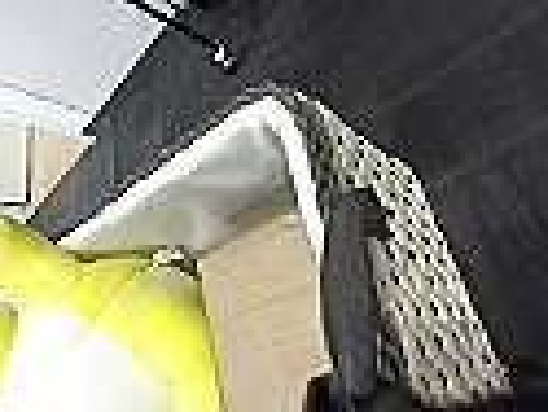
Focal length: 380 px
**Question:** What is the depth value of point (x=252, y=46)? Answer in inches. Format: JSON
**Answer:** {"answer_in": 56.9}

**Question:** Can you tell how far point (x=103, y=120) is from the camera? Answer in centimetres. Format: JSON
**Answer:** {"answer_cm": 225.6}

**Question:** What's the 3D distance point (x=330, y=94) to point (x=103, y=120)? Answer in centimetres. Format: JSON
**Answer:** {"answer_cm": 162.4}

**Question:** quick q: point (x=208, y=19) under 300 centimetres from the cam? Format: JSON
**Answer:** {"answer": true}

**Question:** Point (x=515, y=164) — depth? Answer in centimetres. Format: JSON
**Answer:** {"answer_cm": 77.5}

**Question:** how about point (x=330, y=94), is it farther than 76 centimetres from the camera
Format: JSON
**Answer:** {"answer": true}

